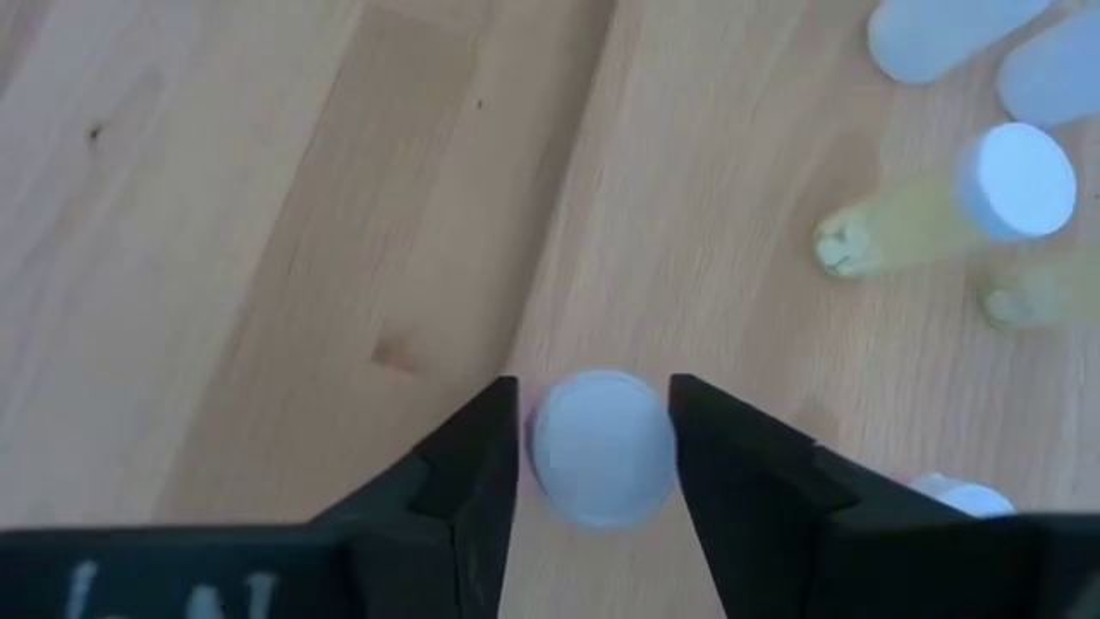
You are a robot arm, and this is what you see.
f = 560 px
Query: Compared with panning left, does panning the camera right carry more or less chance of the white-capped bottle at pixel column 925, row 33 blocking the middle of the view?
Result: more
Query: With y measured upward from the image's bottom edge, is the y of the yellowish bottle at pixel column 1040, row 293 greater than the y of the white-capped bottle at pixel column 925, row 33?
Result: no
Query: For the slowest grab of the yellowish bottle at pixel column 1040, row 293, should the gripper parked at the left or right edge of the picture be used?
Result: left
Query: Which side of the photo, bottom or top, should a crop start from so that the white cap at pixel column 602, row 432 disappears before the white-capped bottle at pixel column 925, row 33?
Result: bottom
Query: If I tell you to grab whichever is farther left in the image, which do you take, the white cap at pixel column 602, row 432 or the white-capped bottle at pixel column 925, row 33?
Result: the white cap
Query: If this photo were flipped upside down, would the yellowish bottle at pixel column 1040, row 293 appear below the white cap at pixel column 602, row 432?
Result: yes
